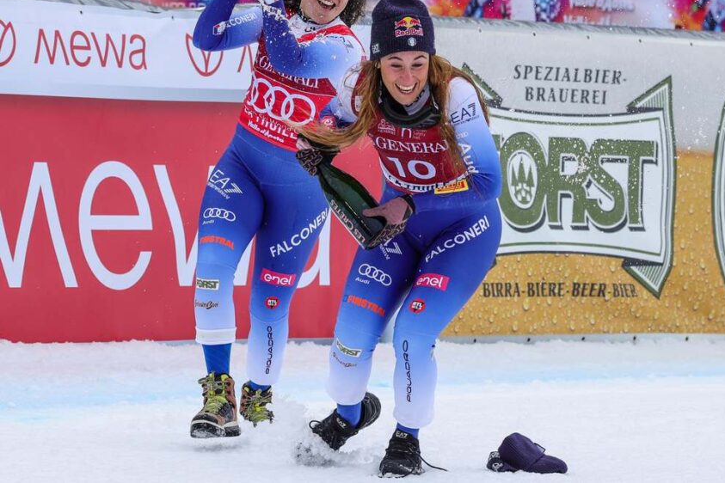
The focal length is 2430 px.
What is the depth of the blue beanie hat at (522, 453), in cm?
853.1
